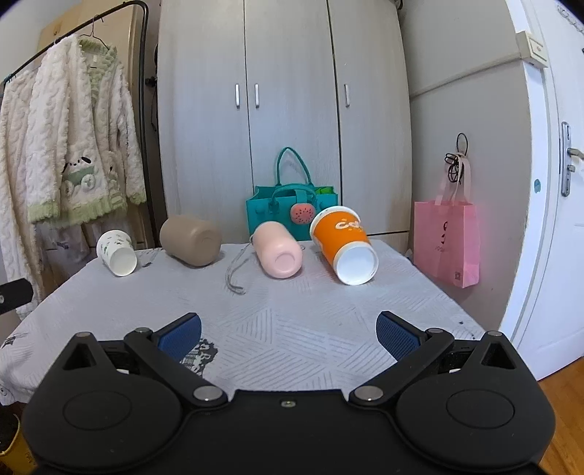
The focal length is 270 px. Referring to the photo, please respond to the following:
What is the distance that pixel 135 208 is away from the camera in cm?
104.2

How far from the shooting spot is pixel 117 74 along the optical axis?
27.32 inches

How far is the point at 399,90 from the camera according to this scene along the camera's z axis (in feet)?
3.149

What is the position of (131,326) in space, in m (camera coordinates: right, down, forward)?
(-0.179, 0.084, 0.269)

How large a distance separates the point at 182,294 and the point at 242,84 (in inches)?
34.22

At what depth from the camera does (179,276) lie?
40.0 centimetres

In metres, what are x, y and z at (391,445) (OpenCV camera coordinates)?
(0.020, 0.037, 0.040)

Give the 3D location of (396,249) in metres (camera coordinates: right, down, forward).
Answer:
(0.520, -0.023, 1.213)

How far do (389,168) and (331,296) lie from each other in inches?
36.90

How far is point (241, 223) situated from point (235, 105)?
462mm

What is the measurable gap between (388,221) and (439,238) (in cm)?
32.5

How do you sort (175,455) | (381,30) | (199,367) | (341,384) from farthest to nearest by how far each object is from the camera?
(381,30), (199,367), (341,384), (175,455)

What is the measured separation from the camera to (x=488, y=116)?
1.882ft

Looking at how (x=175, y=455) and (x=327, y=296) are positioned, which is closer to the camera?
(x=175, y=455)

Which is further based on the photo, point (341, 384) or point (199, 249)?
point (199, 249)

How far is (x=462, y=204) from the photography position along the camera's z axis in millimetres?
700

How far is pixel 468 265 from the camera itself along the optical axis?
2.329ft

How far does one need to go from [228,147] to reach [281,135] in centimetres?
20.6

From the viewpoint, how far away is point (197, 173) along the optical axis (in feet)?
3.154

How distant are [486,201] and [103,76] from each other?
4.382ft

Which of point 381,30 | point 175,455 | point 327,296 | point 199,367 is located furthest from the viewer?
point 381,30

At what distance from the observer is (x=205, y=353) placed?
235 mm
